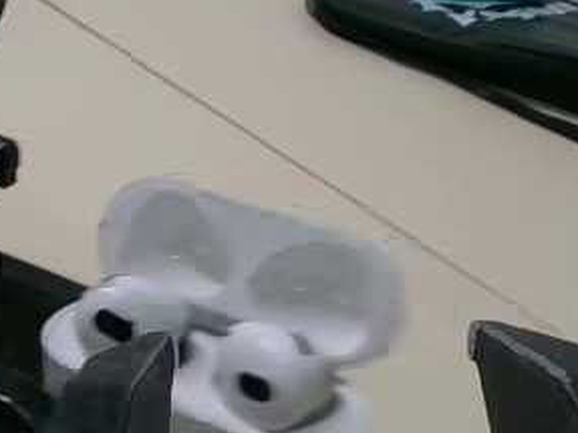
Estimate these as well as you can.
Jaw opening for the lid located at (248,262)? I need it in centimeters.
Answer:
Approximately 1.6 centimeters.
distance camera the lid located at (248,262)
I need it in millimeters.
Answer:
That's 110 millimeters.
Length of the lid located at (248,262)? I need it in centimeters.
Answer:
I make the lid located at (248,262) about 4.5 centimeters.
